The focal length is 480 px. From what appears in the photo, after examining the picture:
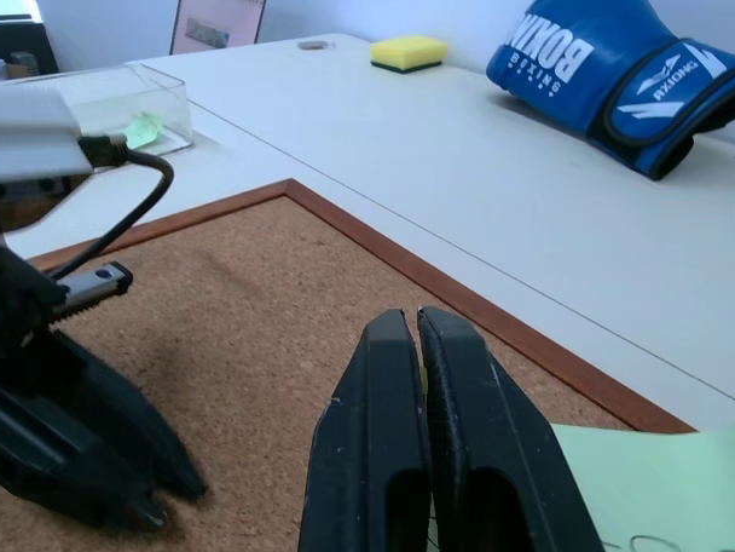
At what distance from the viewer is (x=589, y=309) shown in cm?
26.8

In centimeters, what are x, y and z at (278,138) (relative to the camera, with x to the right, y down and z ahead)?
(-8.6, -13.2, 45.7)

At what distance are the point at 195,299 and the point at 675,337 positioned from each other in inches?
9.95

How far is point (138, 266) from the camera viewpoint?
0.261 meters

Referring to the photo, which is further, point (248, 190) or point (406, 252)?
point (248, 190)

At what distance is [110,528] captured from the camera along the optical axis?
148 millimetres

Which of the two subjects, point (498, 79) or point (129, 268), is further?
point (498, 79)

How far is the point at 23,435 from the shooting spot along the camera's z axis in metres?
0.136

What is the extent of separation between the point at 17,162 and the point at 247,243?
0.161 m

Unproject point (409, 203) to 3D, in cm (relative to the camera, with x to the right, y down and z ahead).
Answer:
(3.1, -5.4, 36.0)

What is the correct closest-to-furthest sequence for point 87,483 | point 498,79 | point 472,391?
point 472,391 → point 87,483 → point 498,79

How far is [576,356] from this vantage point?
0.707 ft

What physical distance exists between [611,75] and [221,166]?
37.3 centimetres

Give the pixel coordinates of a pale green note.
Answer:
(660, 498)

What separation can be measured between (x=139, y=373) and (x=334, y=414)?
163mm

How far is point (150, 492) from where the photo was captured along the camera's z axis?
5.83 inches

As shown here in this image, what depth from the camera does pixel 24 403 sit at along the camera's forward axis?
13.8cm

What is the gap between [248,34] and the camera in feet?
2.890
